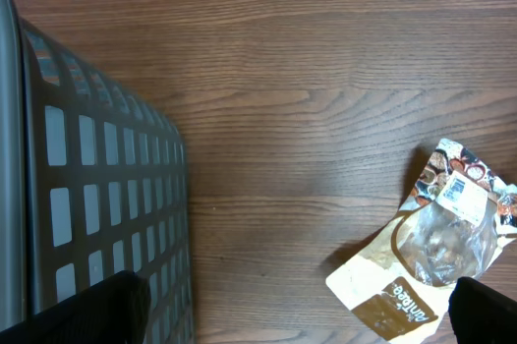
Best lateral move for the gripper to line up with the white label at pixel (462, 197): right.
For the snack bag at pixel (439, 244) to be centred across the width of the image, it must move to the left.
